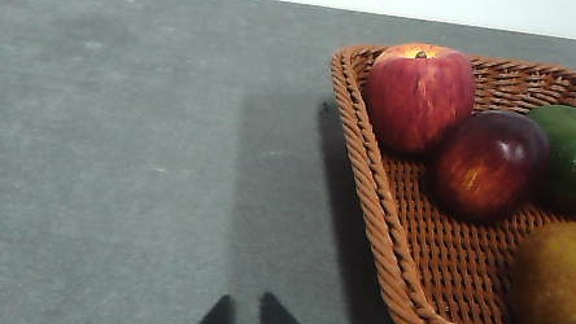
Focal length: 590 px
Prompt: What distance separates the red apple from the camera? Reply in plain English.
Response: Close to 36.2cm.

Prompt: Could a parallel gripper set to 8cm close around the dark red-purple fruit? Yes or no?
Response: Yes.

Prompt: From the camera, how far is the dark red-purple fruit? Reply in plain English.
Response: Approximately 31.9cm.

